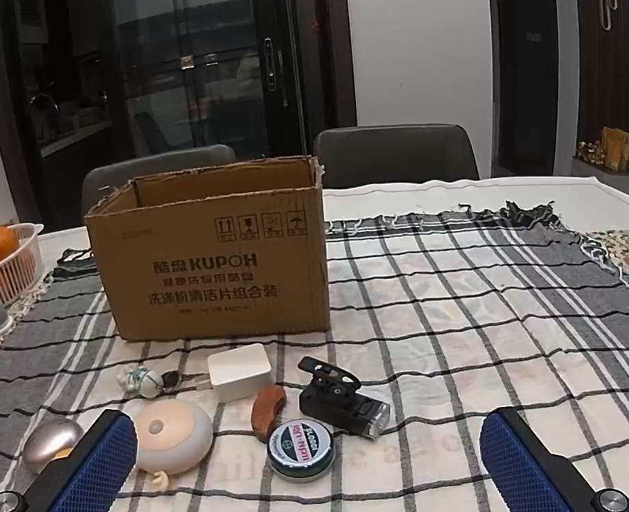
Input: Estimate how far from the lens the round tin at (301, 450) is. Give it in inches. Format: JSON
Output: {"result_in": 10.8}
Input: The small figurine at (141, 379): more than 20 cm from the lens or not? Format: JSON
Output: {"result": true}
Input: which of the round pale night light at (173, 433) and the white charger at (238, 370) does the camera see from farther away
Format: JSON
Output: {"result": "white charger"}
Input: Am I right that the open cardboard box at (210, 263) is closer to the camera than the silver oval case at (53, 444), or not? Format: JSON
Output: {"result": false}
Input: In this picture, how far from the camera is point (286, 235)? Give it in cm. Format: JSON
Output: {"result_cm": 37.6}
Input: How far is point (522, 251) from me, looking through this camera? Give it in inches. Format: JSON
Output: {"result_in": 22.0}
